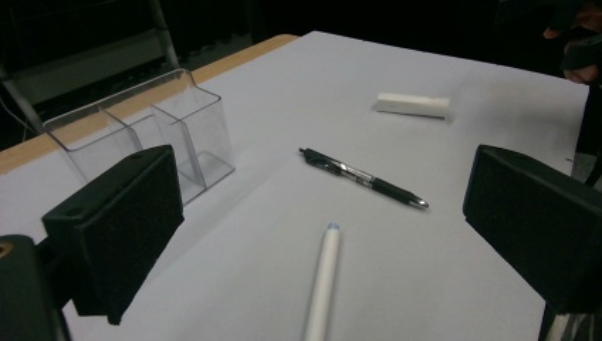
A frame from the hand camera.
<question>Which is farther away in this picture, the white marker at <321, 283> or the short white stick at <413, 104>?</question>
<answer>The short white stick.</answer>
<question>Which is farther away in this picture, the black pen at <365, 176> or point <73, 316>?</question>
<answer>The black pen at <365, 176>.</answer>
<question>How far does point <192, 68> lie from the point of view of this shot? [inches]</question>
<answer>86.2 inches.</answer>
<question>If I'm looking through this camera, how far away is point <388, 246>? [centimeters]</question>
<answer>25.6 centimeters.</answer>
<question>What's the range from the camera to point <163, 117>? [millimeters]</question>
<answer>285 millimeters.</answer>
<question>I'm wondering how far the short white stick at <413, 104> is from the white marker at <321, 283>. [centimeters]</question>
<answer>27.3 centimeters.</answer>
